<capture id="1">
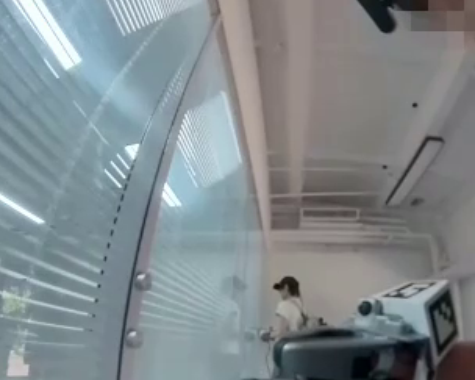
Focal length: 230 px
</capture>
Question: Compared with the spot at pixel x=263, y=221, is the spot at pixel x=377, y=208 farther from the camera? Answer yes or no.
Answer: yes

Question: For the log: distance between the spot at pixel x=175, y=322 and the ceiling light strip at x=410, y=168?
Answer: approximately 2.96m

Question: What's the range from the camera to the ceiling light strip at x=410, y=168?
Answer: approximately 2.46m

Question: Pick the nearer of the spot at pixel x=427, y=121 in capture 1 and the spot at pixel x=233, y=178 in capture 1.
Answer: the spot at pixel x=233, y=178 in capture 1

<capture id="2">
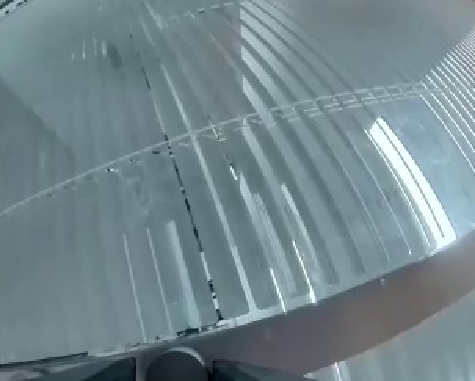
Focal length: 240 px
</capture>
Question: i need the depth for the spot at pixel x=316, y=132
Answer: approximately 0.22m

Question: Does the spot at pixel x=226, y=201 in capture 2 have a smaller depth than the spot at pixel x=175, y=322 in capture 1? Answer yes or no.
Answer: yes

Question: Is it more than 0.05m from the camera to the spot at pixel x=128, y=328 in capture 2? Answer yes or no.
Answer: yes

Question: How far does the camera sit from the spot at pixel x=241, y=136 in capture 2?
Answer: approximately 0.22m

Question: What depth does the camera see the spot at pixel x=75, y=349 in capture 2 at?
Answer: approximately 0.11m

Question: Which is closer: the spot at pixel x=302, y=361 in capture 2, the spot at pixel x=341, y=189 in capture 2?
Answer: the spot at pixel x=302, y=361 in capture 2

